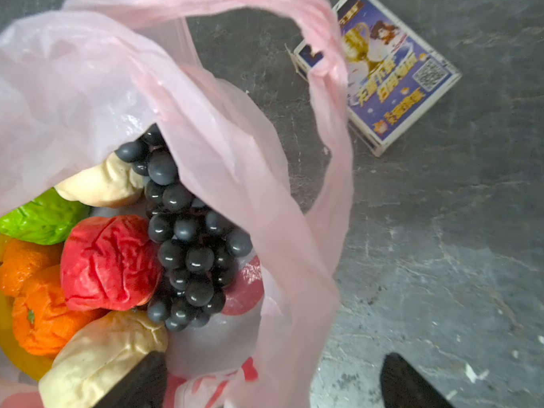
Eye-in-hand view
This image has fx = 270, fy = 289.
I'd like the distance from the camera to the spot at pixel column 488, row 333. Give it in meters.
0.159 metres
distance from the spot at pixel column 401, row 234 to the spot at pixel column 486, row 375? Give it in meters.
0.091 metres
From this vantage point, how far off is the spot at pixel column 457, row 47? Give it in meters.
0.177 metres
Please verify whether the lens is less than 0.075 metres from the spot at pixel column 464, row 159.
no
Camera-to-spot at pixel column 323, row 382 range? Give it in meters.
0.185 metres
